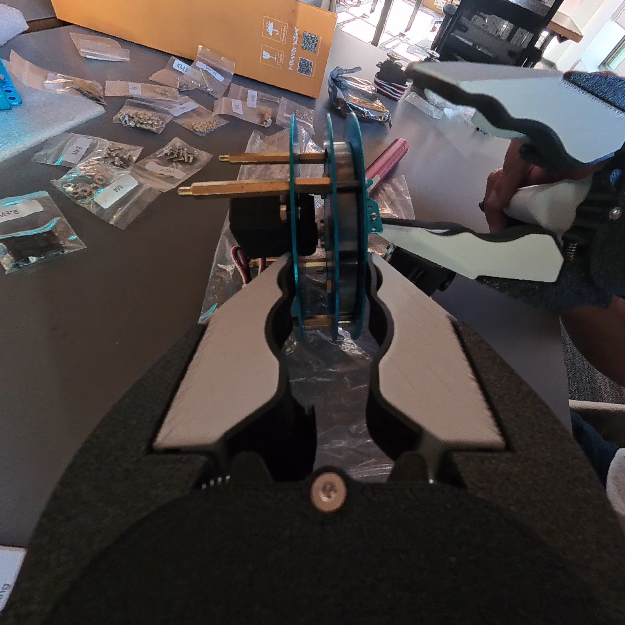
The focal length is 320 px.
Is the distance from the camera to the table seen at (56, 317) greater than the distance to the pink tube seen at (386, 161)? no
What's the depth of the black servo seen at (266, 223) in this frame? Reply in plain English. The camera is separated from the black servo seen at (266, 223) by 13.3 centimeters.
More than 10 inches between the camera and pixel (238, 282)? no
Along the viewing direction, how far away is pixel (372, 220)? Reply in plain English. From where the picture was taken, pixel (372, 220) is about 14.9 centimeters away.
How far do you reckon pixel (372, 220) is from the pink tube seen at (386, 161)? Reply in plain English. distance from pixel (372, 220) to the pink tube seen at (386, 161) is roughly 20.8 centimeters
